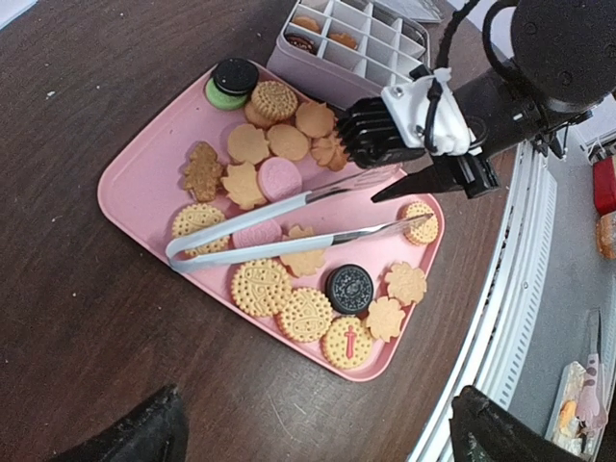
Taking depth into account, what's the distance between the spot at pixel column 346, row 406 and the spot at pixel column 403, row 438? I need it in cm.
8.0 cm
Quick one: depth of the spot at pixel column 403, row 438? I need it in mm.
284 mm
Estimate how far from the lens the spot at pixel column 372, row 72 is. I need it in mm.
333 mm
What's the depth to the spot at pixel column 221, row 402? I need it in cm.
23.6 cm
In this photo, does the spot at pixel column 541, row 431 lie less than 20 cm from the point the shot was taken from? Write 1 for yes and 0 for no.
0
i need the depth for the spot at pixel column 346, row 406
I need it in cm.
27.3 cm
